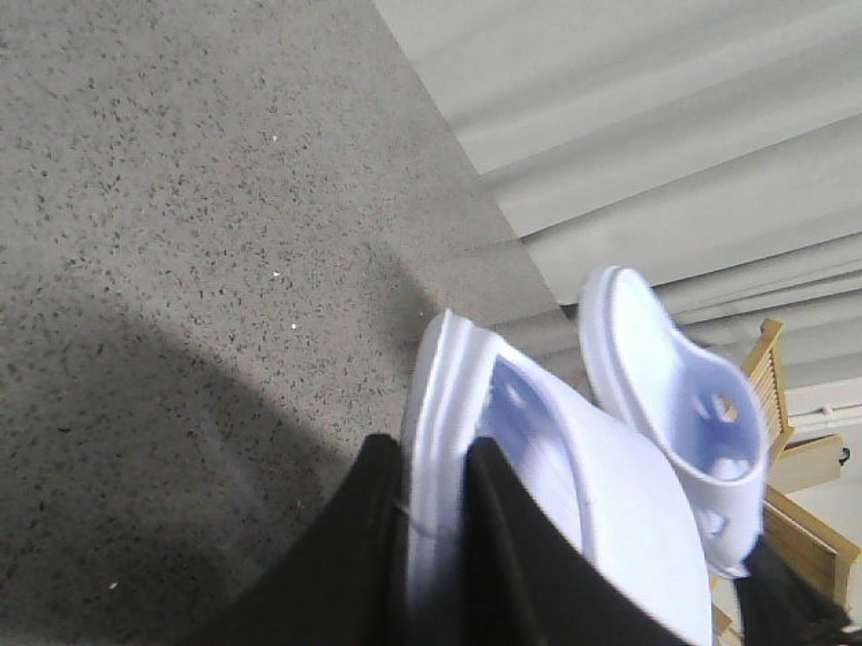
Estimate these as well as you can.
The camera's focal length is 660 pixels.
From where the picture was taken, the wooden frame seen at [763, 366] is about 99.3 cm away.
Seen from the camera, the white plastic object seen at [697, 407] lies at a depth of 40.1 cm.
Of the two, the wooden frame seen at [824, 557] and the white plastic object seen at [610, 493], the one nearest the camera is the white plastic object.
